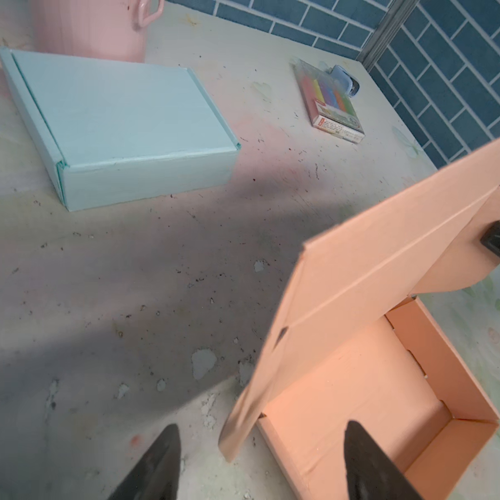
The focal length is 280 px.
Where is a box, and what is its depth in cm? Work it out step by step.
Pixel: (131, 132)
Edges: (112, 61), (136, 199)
Size in pixels = √((136 − 112)² + (199 − 61)²) = 140 px
Actual size ≈ 11.3 cm
Depth = focal length × actual size / size in pixels = 280 × 11.3 / 140 = 22.6 cm
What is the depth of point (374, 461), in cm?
7.3
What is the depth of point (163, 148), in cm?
22.6
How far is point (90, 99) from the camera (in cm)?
21.4
